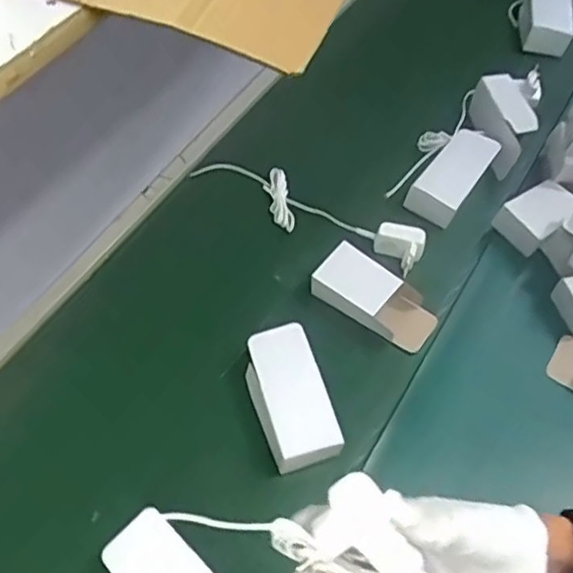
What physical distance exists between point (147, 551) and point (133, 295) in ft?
0.904

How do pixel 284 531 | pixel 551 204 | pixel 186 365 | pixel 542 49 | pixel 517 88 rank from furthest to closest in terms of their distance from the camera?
pixel 542 49 → pixel 517 88 → pixel 551 204 → pixel 186 365 → pixel 284 531

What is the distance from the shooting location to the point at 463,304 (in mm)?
781

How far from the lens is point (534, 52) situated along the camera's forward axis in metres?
1.037

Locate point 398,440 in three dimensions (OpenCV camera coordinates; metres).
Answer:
(0.155, 0.214, 0.883)

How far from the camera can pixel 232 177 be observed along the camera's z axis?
2.863ft

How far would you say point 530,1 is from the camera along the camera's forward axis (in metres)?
1.120

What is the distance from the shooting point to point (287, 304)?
769mm

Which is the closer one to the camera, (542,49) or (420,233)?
(420,233)

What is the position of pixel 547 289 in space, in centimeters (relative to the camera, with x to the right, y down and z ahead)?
(31.6, 0.4, 77.0)

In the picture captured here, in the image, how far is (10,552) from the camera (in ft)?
2.312

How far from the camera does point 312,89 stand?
1.364 m

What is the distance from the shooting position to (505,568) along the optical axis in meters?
0.363

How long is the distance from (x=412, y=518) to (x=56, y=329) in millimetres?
504

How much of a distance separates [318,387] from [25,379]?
34.0 cm

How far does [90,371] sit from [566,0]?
0.992m

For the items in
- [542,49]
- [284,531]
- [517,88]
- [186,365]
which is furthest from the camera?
[542,49]

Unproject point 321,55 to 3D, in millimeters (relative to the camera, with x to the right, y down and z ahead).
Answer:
(71, -464, 1279)

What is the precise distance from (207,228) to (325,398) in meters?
0.285

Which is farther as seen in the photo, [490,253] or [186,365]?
[490,253]

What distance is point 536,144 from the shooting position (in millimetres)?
844

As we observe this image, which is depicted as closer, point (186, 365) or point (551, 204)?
point (186, 365)

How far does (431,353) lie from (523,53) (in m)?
0.570
